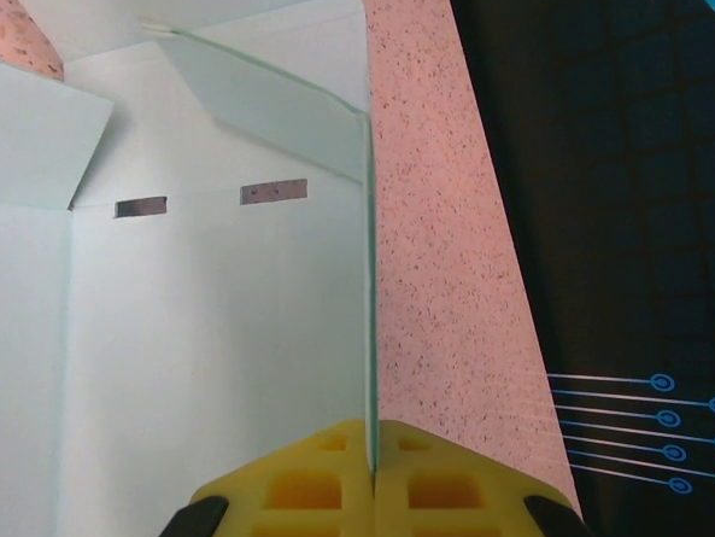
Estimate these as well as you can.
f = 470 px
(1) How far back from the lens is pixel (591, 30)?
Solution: 30.9 centimetres.
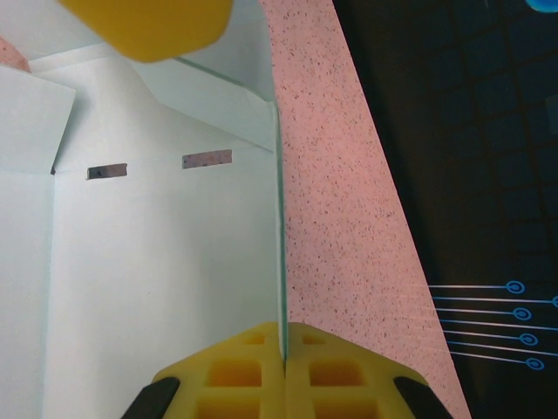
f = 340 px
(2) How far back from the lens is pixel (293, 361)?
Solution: 6.9 centimetres.
